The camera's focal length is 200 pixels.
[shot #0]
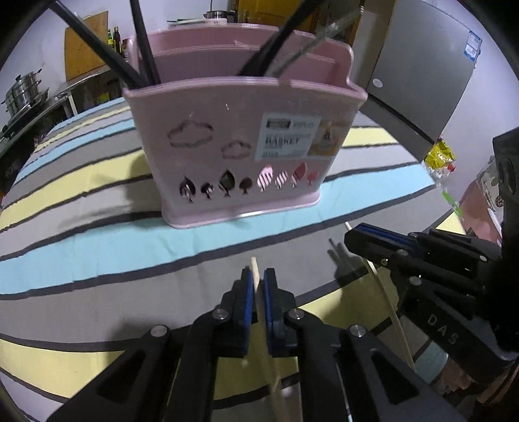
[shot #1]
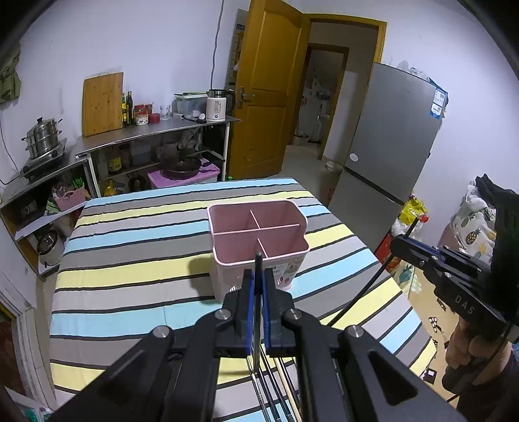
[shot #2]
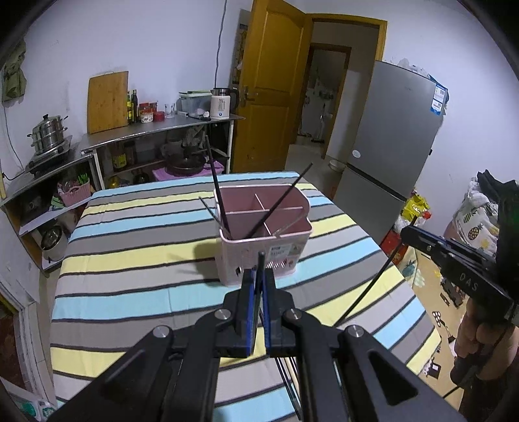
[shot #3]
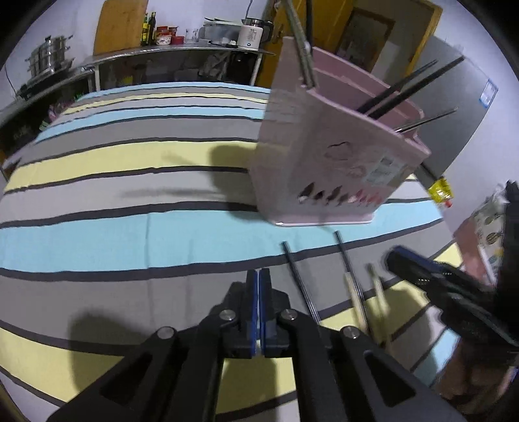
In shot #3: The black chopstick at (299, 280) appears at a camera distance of 0.144 metres.
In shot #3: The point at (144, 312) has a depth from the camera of 0.103 metres.
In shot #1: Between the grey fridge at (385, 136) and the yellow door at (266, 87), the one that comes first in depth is the grey fridge.
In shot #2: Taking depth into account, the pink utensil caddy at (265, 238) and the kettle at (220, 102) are 1.285 metres apart.
